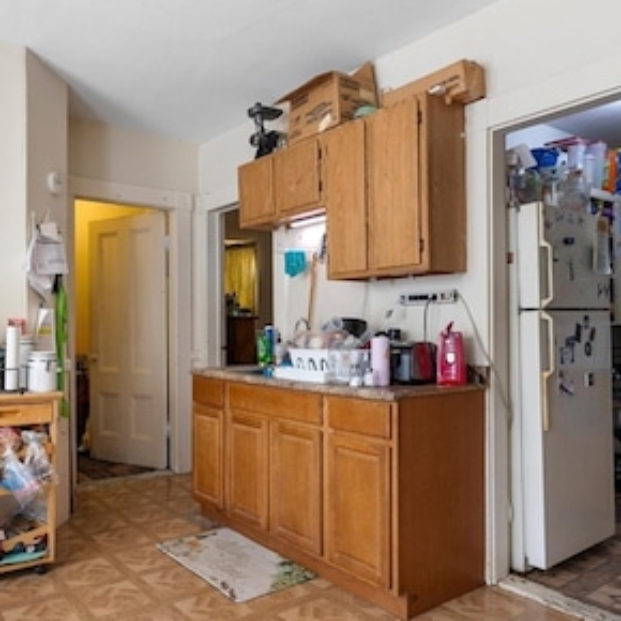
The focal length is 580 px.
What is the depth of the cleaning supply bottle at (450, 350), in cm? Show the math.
Edges: (452, 322), (451, 386)
Physical size ~ 29.4 cm
Apparent size = sqrt((452 - 451)**2 + (386 - 322)**2) = 64 px
Depth = focal length * physical size / apparent size = 580 * 29.4 / 64 = 266.4 cm
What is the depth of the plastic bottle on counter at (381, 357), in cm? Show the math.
Edges: (380, 334), (380, 387)
Physical size ~ 24.1 cm
Apparent size = 387 - 334 = 53 px
Depth = focal length * physical size / apparent size = 580 * 24.1 / 53 = 263.7 cm
